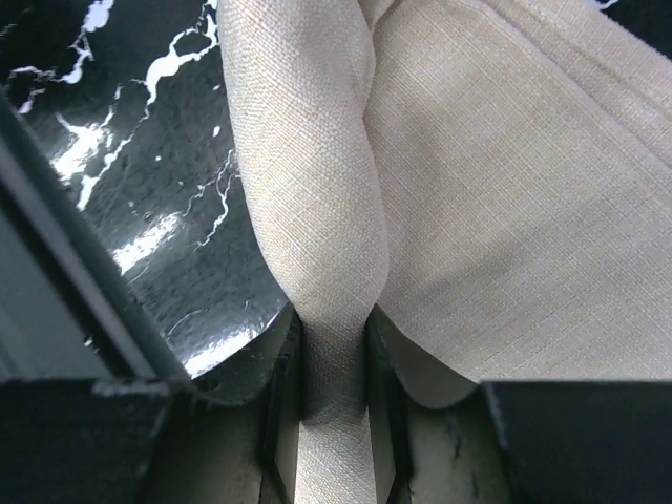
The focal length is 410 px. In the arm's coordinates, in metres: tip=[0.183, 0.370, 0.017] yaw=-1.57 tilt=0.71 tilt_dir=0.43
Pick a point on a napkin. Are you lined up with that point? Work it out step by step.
Napkin: pixel (504, 200)
Where the gripper would land if lowered vertically: (342, 303)
Gap right in the image ≈ 0.054 m
Gap up in the image ≈ 0.041 m
Image right, in the arm's axes = (cos(yaw), sin(yaw)) = (cos(-1.57), sin(-1.57)) = (0.001, -1.000)
Image up, in the arm's axes = (-sin(yaw), cos(yaw)) = (1.000, 0.001)
Move = gap right * image right + gap up * image up = 0.054 * (0.001, -1.000) + 0.041 * (1.000, 0.001) = (0.041, -0.054) m
Target = tip + move = (0.183, 0.370) + (0.041, -0.054) = (0.224, 0.316) m
Distance to move = sqrt(0.041^2 + (-0.054)^2) = 0.068 m
Lined up (within 0.02 m)? 0.068 >= 0.02, so no
